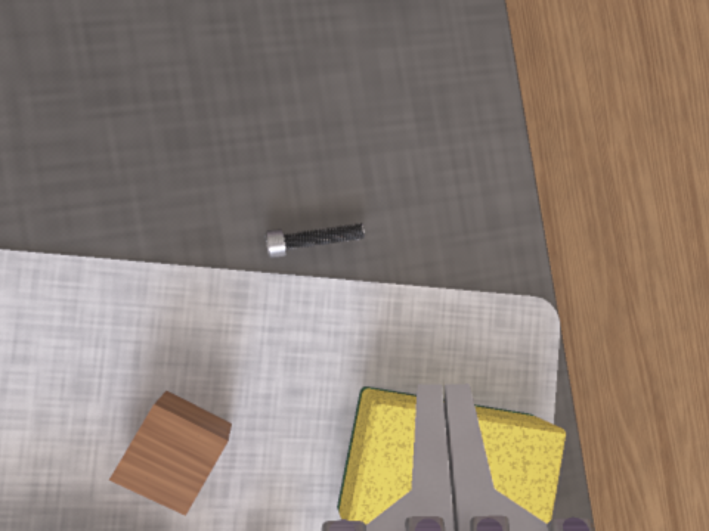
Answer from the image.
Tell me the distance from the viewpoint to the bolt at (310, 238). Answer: Its depth is about 27.2 cm.
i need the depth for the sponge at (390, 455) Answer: Close to 24.7 cm.
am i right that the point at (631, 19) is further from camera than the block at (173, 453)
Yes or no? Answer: Yes.
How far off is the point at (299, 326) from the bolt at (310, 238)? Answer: Around 4.0 cm.
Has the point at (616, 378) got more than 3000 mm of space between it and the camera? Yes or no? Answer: No.
